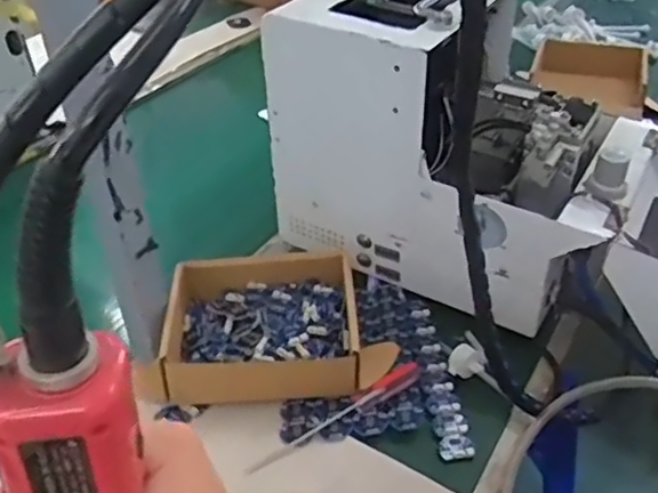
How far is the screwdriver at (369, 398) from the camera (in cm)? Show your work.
Opposite edges: (248, 474), (415, 363)
Real size across the view ≈ 16.8 cm
Apparent size = √((415 - 248)² + (474 - 363)²) = 201 px
Focal length ≈ 690 px
Distance = focal length × real size / apparent size = 690 × 16.8 / 201 = 57.7 cm
